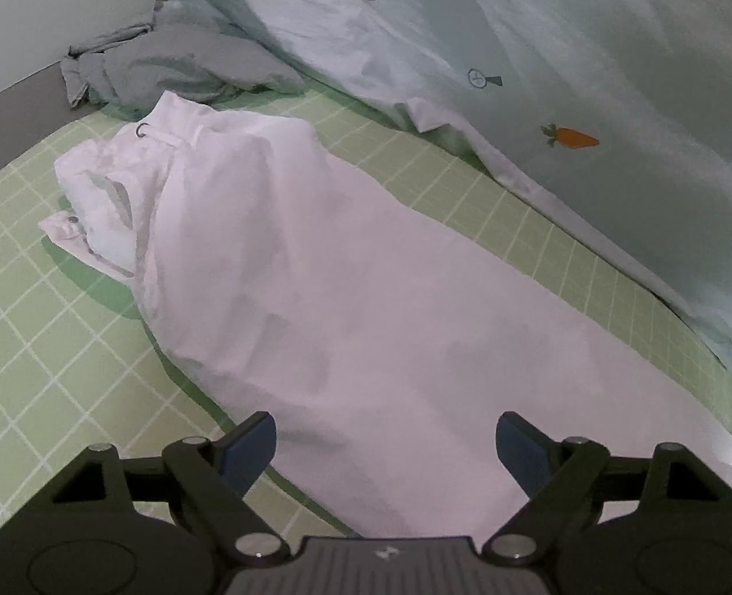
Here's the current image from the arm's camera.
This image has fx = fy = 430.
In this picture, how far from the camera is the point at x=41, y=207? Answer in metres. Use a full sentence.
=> The photo places the point at x=41, y=207 at a depth of 0.305 m.
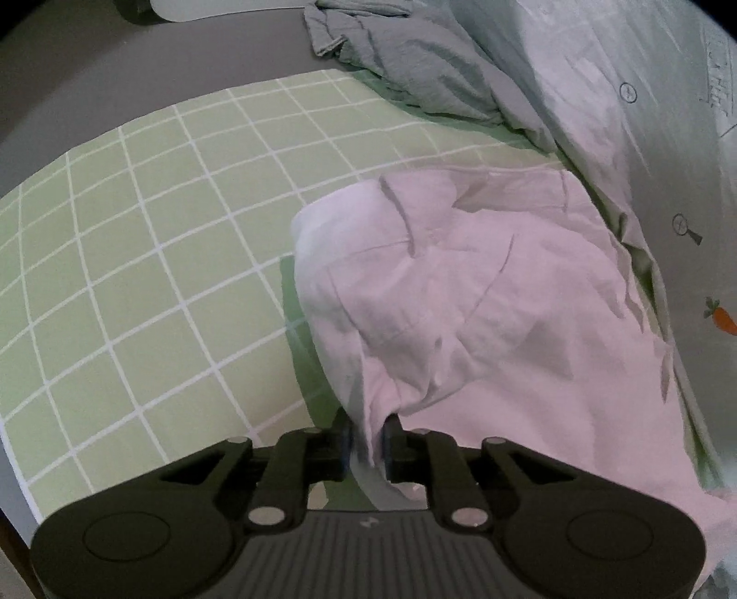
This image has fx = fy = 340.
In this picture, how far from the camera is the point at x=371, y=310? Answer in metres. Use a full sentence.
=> The photo places the point at x=371, y=310 at a depth of 0.135 m.
